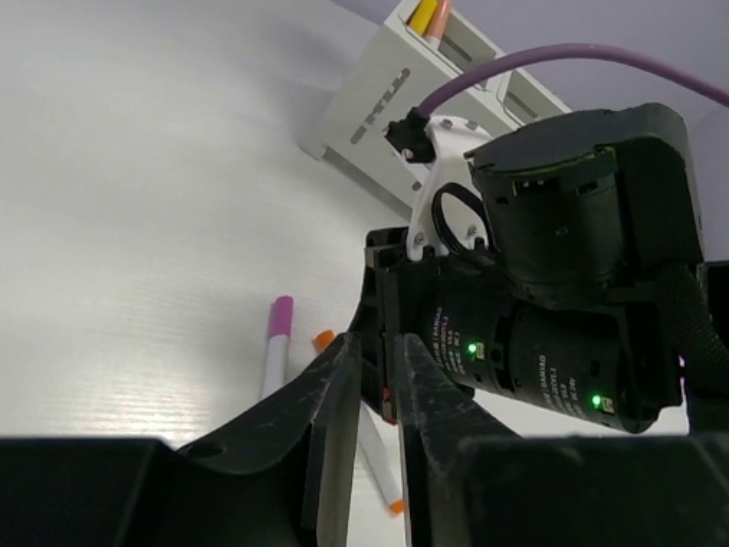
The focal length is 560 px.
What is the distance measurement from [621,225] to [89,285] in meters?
0.274

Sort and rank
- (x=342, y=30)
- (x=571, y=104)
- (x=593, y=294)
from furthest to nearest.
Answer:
(x=571, y=104)
(x=342, y=30)
(x=593, y=294)

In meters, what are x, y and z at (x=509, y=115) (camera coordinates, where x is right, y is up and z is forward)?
(0.107, 0.115, 0.408)

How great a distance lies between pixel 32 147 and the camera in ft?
1.126

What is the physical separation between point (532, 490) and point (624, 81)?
0.863 m

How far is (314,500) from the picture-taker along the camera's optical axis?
77 millimetres

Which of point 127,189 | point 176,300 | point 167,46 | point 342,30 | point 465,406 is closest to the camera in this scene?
point 465,406

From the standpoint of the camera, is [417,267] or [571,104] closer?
[417,267]

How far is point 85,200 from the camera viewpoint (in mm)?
343

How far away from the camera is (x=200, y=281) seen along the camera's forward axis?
1.165ft

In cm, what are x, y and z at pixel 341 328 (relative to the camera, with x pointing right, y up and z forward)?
(-1.6, -3.9, 39.3)

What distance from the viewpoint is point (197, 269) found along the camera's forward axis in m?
0.358

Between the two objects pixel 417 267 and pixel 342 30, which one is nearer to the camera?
pixel 417 267

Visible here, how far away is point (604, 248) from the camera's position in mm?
182

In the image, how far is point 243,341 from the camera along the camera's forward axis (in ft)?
1.144

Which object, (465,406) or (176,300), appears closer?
(465,406)

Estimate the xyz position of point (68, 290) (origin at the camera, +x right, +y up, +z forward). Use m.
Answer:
(-0.159, -0.009, 0.310)

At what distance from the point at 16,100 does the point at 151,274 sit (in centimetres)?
13.7

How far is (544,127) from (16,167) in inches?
11.57

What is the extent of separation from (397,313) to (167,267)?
15.9 centimetres

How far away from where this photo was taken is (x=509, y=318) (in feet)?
0.760

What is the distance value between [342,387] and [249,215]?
30.7 centimetres

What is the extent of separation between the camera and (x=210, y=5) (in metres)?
0.506
